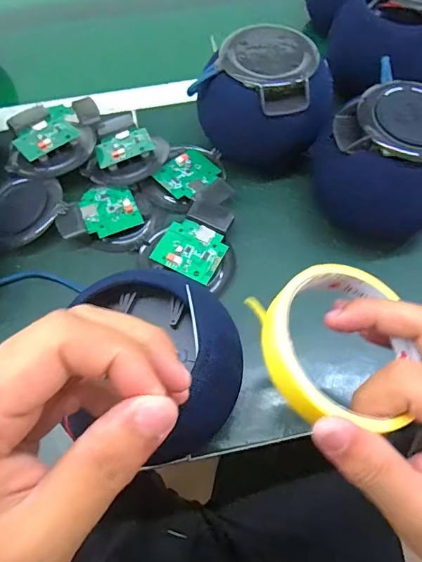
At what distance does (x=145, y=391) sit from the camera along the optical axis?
0.148 m

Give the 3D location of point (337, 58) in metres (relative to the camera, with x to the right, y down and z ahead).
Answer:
(0.145, -0.256, 0.470)

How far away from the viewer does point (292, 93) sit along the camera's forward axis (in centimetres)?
37.3

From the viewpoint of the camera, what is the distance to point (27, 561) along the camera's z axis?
13.2 centimetres

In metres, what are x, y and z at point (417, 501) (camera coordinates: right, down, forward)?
(0.089, 0.096, 0.177)

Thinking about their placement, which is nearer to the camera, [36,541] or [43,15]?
[36,541]

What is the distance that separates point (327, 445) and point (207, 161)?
0.332m

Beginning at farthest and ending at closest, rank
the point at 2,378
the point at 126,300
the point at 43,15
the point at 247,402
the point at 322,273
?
1. the point at 43,15
2. the point at 247,402
3. the point at 126,300
4. the point at 322,273
5. the point at 2,378

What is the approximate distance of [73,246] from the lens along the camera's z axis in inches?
15.84

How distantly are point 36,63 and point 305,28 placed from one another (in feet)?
1.323

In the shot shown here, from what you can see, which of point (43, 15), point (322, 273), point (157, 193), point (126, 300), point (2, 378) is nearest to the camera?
point (2, 378)

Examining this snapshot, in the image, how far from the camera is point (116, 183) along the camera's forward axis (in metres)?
0.426

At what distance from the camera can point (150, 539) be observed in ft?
1.510

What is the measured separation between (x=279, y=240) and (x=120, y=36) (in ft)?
1.463

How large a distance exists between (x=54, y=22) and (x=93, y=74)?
85 millimetres

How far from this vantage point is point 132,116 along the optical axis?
19.15 inches

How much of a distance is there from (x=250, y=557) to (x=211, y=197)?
1.164 ft

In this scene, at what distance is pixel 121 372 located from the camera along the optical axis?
0.145 m

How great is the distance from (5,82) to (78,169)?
0.911 feet

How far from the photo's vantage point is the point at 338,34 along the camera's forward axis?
461 millimetres

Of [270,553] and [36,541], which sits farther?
[270,553]

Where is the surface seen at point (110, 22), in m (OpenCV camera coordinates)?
(-0.157, -0.402, 0.634)
